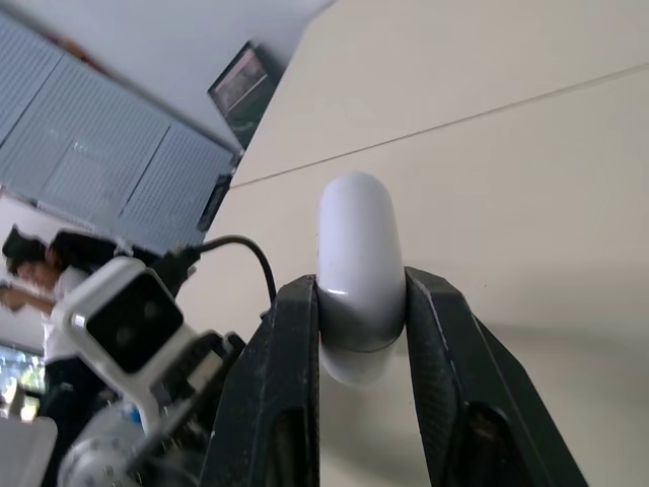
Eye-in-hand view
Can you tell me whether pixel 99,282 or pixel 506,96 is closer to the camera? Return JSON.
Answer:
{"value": "pixel 99,282"}
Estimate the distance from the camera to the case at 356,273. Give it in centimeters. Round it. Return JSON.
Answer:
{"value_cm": 9}
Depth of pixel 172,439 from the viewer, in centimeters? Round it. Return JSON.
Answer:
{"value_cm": 18}
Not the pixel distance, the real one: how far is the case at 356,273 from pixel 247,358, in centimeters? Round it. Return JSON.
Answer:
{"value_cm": 3}
